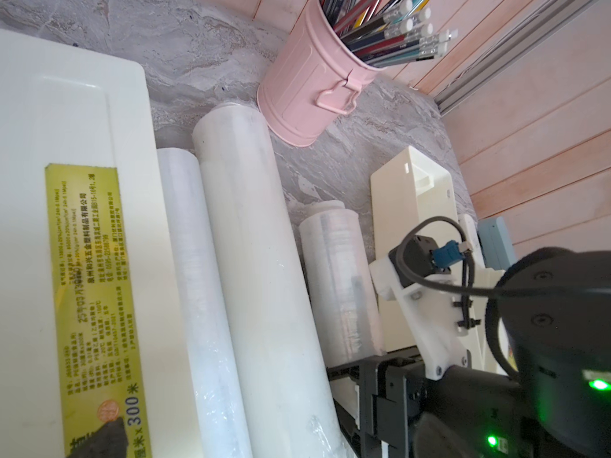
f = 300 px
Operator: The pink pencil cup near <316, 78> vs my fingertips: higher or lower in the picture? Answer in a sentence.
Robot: In the picture, the pink pencil cup near <316, 78> appears higher than the fingertips.
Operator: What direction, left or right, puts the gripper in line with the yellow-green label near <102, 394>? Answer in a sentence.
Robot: To center on the yellow-green label near <102, 394>, the arm must translate left.
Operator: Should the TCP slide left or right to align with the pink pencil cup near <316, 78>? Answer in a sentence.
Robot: In this image, the pink pencil cup near <316, 78> sits on the gripper's right.
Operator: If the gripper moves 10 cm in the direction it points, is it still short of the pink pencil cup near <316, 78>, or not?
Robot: yes
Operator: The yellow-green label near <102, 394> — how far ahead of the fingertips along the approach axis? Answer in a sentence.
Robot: The forward distance from the fingertips along the gripper's axis to the yellow-green label near <102, 394> is 2.4 cm.
